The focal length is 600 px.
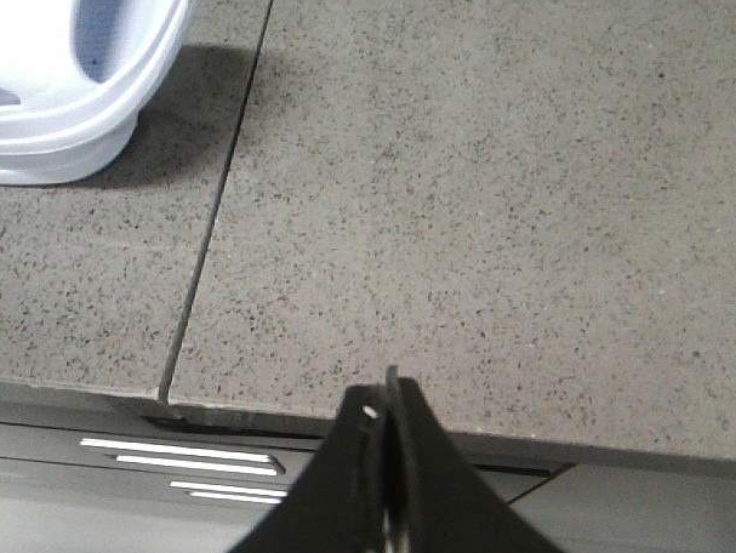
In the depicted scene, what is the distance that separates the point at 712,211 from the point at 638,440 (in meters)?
0.129

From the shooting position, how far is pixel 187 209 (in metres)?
0.307

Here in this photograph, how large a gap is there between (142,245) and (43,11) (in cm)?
10.9

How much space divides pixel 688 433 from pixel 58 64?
304mm

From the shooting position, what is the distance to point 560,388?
0.262 meters

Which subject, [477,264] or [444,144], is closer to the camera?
[477,264]

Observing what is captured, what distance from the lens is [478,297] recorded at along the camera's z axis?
0.926ft

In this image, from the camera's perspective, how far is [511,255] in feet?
0.958

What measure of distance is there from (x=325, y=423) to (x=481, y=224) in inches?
4.88

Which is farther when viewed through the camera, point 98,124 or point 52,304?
point 52,304

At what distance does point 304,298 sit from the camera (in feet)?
0.929

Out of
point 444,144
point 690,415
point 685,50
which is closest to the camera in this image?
point 690,415

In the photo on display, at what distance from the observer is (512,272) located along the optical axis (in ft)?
0.945

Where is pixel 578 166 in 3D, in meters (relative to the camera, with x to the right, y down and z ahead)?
(0.112, -0.058, 0.316)

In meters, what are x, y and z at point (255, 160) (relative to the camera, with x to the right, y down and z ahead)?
(-0.061, -0.062, 0.320)

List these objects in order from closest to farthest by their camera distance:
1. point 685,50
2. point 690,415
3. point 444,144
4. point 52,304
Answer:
point 690,415
point 52,304
point 444,144
point 685,50

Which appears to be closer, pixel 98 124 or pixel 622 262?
pixel 98 124

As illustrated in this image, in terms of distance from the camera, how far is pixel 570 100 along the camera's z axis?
1.108ft

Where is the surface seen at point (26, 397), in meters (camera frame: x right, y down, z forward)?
(-0.156, 0.055, 0.277)

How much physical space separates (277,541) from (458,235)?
0.242 m

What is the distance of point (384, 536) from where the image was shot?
0.100 m

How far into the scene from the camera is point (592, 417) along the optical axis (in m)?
0.256
